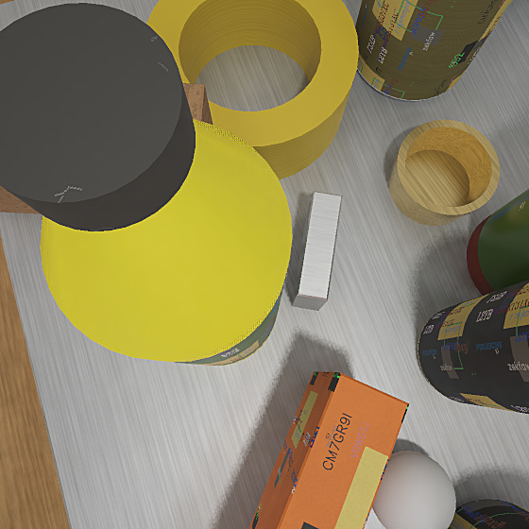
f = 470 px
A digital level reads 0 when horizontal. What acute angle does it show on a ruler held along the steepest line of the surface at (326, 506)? around 0°
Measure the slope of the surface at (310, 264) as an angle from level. around 0°
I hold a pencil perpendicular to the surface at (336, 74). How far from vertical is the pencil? around 0°
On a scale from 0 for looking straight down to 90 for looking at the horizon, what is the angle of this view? around 13°
